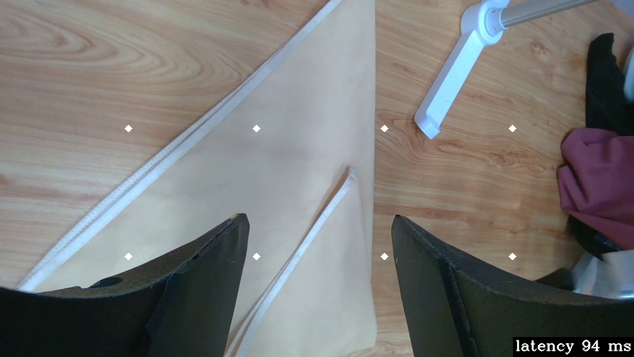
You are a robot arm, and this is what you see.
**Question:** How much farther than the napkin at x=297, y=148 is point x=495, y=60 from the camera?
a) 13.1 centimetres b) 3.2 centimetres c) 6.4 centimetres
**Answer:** a

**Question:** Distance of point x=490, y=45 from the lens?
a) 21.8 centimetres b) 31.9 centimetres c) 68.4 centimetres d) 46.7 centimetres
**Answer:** d

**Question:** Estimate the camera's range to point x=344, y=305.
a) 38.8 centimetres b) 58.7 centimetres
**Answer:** a

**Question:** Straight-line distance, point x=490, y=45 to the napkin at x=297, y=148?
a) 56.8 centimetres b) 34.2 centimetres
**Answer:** b

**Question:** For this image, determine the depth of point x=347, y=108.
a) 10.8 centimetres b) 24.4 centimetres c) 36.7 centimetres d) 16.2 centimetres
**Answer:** c

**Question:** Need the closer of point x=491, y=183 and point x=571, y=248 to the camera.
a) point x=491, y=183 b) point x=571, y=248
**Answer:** a

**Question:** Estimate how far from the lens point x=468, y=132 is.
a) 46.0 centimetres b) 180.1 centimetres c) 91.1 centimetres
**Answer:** a

